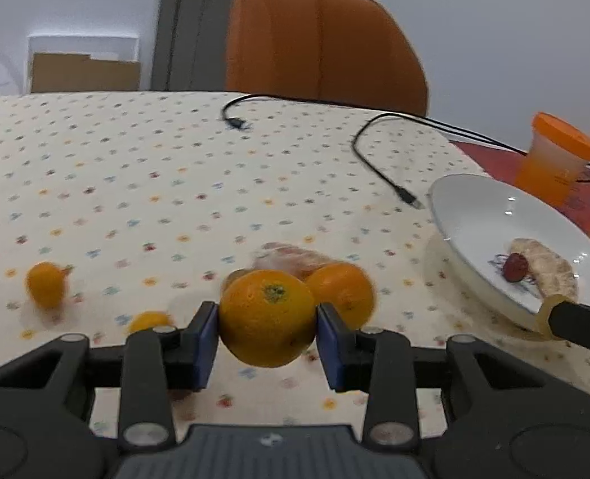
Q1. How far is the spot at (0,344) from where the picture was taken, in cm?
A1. About 17.5 centimeters.

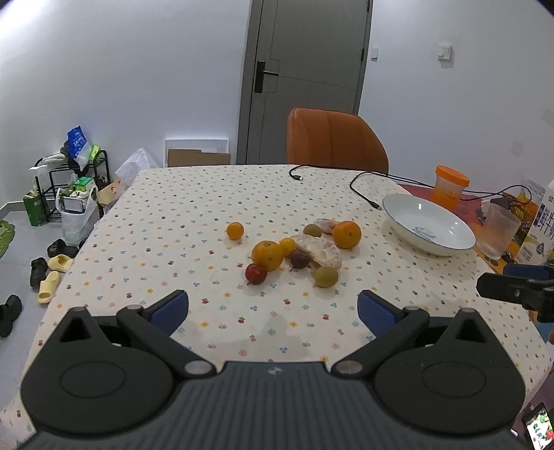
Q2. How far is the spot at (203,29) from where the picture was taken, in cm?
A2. About 127.0 centimeters.

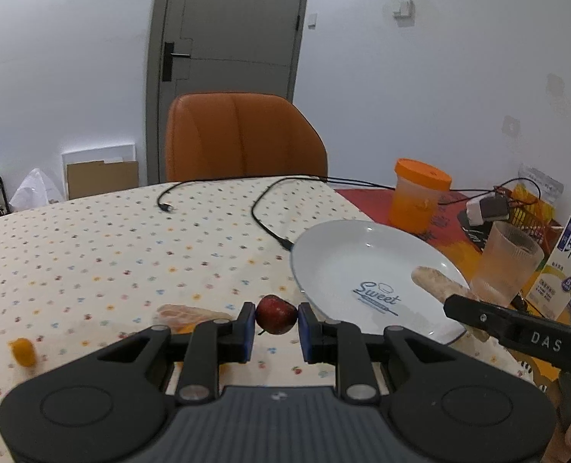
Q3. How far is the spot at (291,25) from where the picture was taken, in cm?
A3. About 141.2 centimeters.

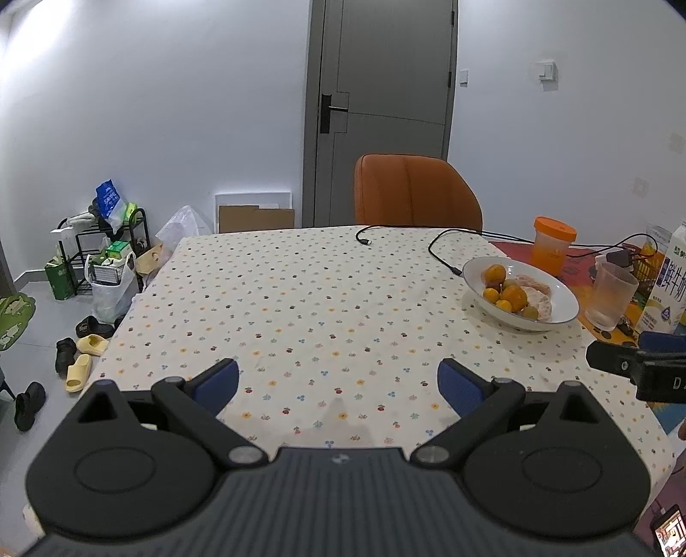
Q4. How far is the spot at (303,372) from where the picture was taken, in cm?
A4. About 32.5 centimeters.

